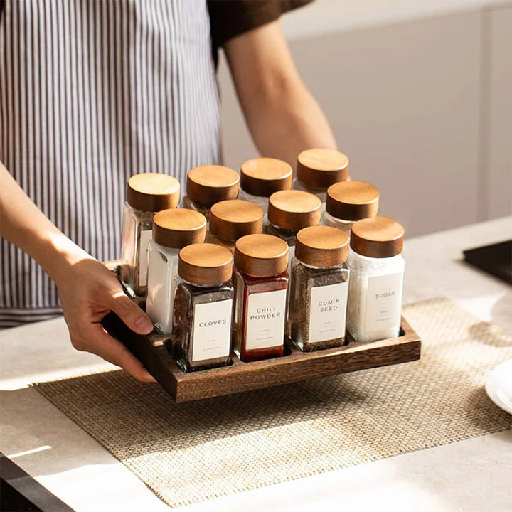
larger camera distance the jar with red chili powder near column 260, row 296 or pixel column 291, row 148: Pixel column 291, row 148.
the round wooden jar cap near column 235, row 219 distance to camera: 130 cm.
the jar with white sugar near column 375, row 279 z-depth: 130 cm.
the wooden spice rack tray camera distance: 128 cm.
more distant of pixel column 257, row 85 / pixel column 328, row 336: Pixel column 257, row 85.
